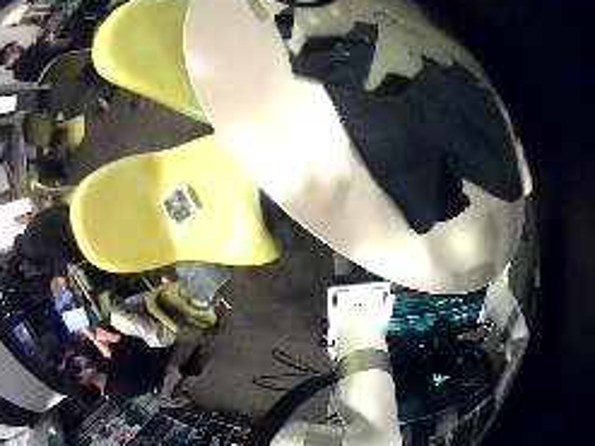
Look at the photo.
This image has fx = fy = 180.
Measure the straight-line distance from point [68, 153] to the table at [292, 100]. Reply in plain English.

Between point [68, 153] and the table at [292, 100], the distance is 294.8 cm.

Please compute the straight-line distance between point [283, 331] and point [307, 143]. Reply in plain English.

The estimated distance from point [307, 143] to point [283, 331] is 140.7 cm.

whether point [140, 251] is farther from the viewer than the table at [292, 100]
Reply YES or NO.

YES

From this vantage point, how far off is point [319, 280]? Reply in plain English.

Point [319, 280] lies at roughly 118.0 cm from the camera.

Is it point [68, 153] or point [119, 196] that's farther from the camera? Reply in plain English.

Measured from the camera, the farther of point [68, 153] and point [119, 196] is point [68, 153].

